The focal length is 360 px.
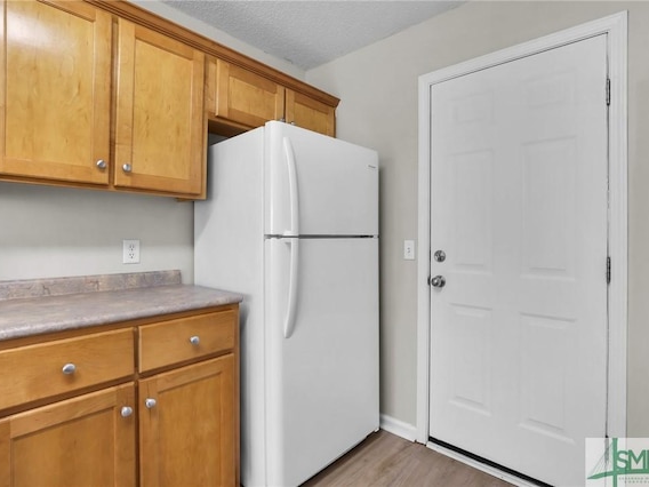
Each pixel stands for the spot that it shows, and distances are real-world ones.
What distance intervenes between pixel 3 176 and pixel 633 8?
2462 mm

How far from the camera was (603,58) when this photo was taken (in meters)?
1.48

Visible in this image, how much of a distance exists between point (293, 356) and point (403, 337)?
81cm

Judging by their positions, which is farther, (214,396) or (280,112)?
(280,112)

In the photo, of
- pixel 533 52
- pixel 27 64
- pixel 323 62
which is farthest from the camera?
pixel 323 62

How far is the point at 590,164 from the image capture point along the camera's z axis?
1.51m

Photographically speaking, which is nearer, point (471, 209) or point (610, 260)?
point (610, 260)

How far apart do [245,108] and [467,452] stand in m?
2.18

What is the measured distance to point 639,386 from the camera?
55.6 inches

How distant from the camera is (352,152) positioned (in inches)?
75.5

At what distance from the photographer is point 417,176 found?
6.80 feet

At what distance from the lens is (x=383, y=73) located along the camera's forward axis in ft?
7.32

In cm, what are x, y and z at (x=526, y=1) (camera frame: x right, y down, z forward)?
(96, -115, 170)

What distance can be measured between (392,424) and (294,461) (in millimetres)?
786

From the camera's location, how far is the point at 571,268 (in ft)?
5.13

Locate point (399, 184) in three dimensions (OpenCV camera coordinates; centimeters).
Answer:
(45, -35, 216)

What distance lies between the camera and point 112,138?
5.00 ft

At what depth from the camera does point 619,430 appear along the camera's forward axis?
4.75ft

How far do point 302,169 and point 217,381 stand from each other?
99cm

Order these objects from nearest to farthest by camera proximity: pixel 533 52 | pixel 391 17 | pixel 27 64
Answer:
1. pixel 27 64
2. pixel 533 52
3. pixel 391 17

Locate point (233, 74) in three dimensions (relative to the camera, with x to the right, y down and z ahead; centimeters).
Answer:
(-47, -87, 190)

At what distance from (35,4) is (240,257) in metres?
1.19

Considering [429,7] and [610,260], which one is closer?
[610,260]
